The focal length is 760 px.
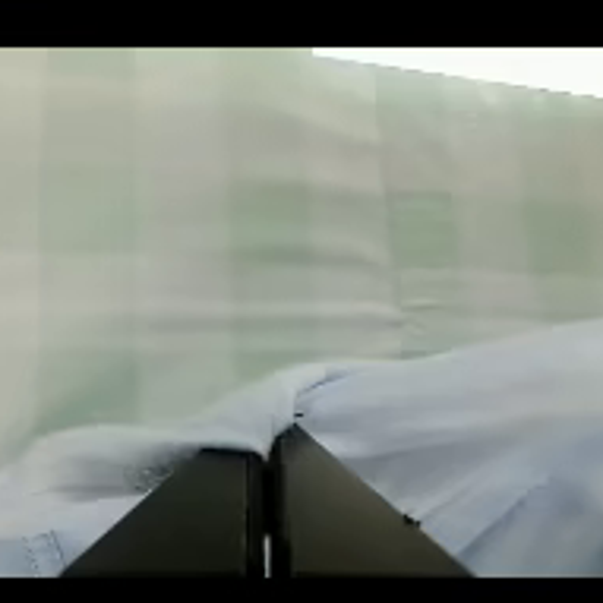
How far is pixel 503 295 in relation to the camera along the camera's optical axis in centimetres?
37.2

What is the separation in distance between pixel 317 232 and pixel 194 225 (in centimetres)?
5.7

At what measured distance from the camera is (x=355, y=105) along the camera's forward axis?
366 mm

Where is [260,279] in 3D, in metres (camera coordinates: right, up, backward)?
(-0.018, 0.010, -0.329)

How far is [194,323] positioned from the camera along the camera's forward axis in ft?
1.03

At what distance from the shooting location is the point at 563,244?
0.39 meters

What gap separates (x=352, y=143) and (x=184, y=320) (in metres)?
0.12

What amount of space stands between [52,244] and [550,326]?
0.24m

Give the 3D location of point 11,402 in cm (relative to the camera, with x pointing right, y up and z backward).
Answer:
(-11.0, -3.8, -28.2)

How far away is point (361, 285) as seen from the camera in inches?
13.60

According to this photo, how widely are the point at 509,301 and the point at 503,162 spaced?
7.3 cm

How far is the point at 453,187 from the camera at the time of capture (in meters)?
0.38

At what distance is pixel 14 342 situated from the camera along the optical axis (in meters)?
0.28

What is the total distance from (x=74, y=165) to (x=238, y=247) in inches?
2.98

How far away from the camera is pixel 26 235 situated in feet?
0.97

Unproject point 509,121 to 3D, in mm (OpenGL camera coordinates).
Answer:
(108, 93, -399)

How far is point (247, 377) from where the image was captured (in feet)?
1.04

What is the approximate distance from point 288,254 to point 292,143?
5.3cm
